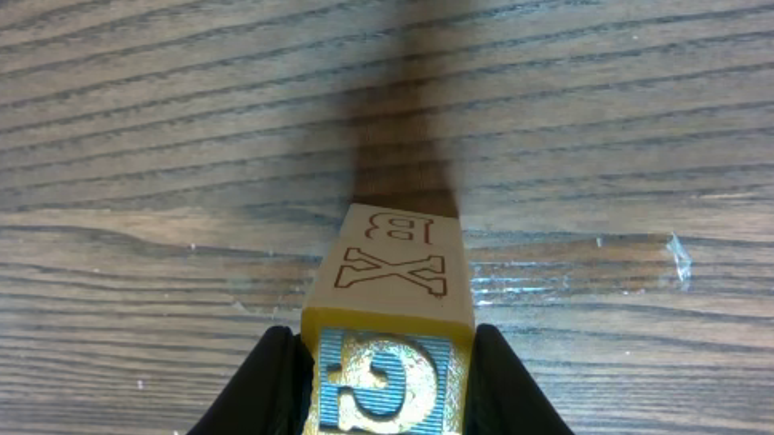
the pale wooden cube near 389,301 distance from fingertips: 1.2 cm
